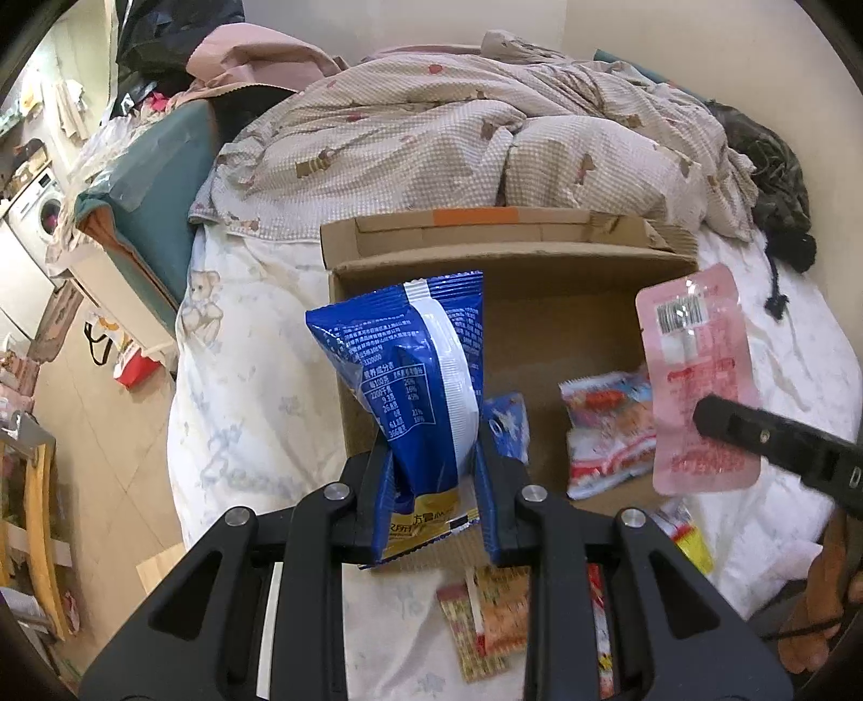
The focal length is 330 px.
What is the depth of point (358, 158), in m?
0.45
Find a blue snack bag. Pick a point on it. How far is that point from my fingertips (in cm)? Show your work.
Where the fingertips would meet: pixel (432, 432), depth: about 13.1 cm
Blue snack bag: pixel (405, 346), depth: about 10.3 cm
Forward = object depth - fingertip depth = 10.3 - 13.1 = -2.8 cm
Right of the fingertips: about -0.8 cm
Down from the fingertips: about -3.4 cm
Distance = sqrt(forward^2 + right^2 + down^2) = sqrt((-2.8)^2 + (-0.8)^2 + (-3.4)^2) = 4.5 cm
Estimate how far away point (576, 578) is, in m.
0.05
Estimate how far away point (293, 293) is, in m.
0.38
